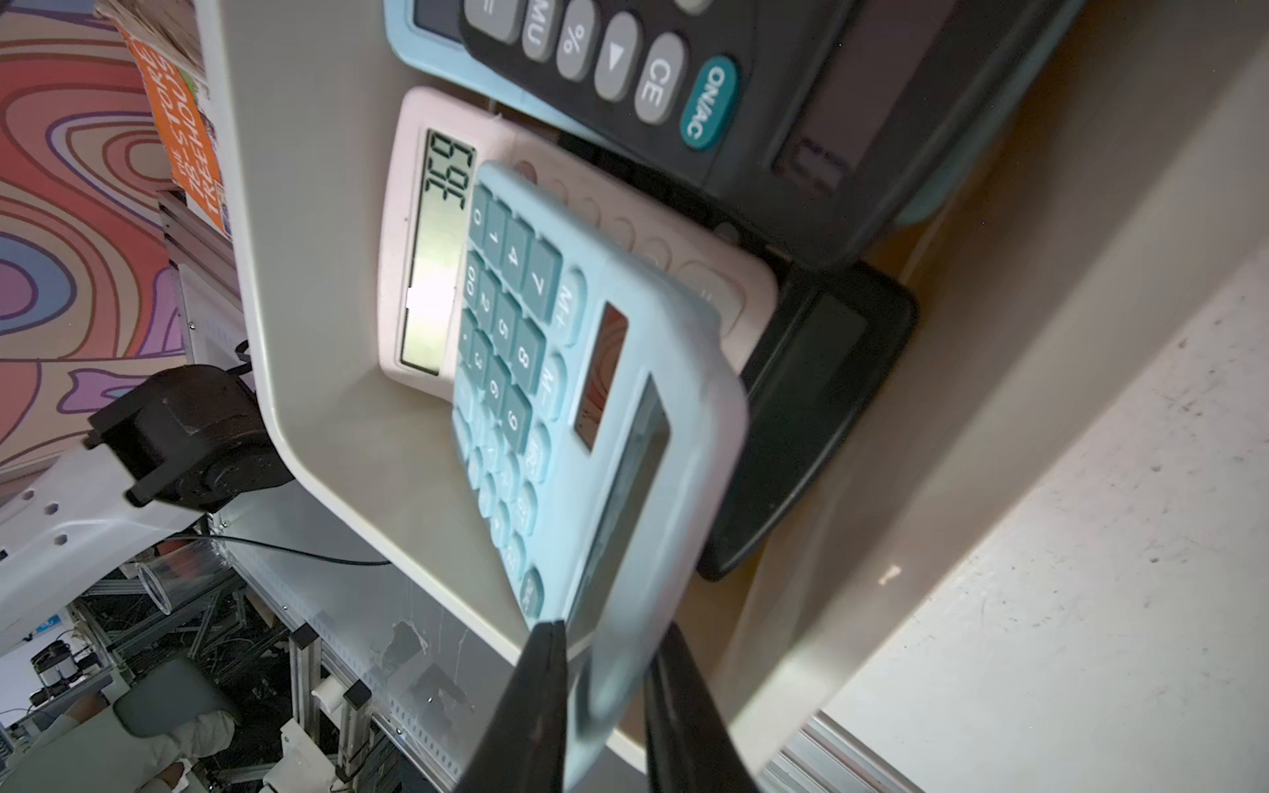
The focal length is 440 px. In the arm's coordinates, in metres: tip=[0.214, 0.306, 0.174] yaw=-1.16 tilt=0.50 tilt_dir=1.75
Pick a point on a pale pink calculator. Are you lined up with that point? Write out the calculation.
Pale pink calculator: at (425, 254)
Going straight down, the gripper lands at: (615, 649)
Gap right in the image ~ -0.121 m
Gap up in the image ~ 0.067 m
Image right, in the arm's axes = (cos(yaw), sin(yaw)) = (cos(-1.16), sin(-1.16)) = (0.399, -0.917)
Image up, in the arm's axes = (-sin(yaw), cos(yaw)) = (0.917, 0.399)
Move = gap right * image right + gap up * image up = -0.121 * (0.399, -0.917) + 0.067 * (0.917, 0.399) = (0.013, 0.138) m
Goal = tip + move = (0.214, 0.306) + (0.013, 0.138) = (0.227, 0.444) m
Distance to move = sqrt(0.013**2 + 0.138**2) = 0.139 m
Lined up (within 0.02 m)? 0.139 >= 0.02, so no
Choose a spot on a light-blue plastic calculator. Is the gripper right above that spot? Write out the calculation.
Light-blue plastic calculator: at (583, 384)
Going straight down, the gripper lands at: (615, 649)
Gap right in the image ~ -0.023 m
Gap up in the image ~ 0.045 m
Image right, in the arm's axes = (cos(yaw), sin(yaw)) = (cos(-1.16), sin(-1.16)) = (0.399, -0.917)
Image up, in the arm's axes = (-sin(yaw), cos(yaw)) = (0.917, 0.399)
Move = gap right * image right + gap up * image up = -0.023 * (0.399, -0.917) + 0.045 * (0.917, 0.399) = (0.032, 0.039) m
Goal = tip + move = (0.214, 0.306) + (0.032, 0.039) = (0.246, 0.345) m
Distance to move = sqrt(0.032**2 + 0.039**2) = 0.050 m
Lined up (within 0.02 m)? 0.050 >= 0.02, so no
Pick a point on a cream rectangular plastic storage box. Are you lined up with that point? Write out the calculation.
Cream rectangular plastic storage box: at (308, 206)
Going straight down, the gripper lands at: (615, 649)
Gap right in the image ~ -0.146 m
Gap up in the image ~ 0.083 m
Image right, in the arm's axes = (cos(yaw), sin(yaw)) = (cos(-1.16), sin(-1.16)) = (0.399, -0.917)
Image up, in the arm's axes = (-sin(yaw), cos(yaw)) = (0.917, 0.399)
Move = gap right * image right + gap up * image up = -0.146 * (0.399, -0.917) + 0.083 * (0.917, 0.399) = (0.018, 0.167) m
Goal = tip + move = (0.214, 0.306) + (0.018, 0.167) = (0.232, 0.473) m
Distance to move = sqrt(0.018**2 + 0.167**2) = 0.168 m
Lined up (within 0.02 m)? 0.168 >= 0.02, so no
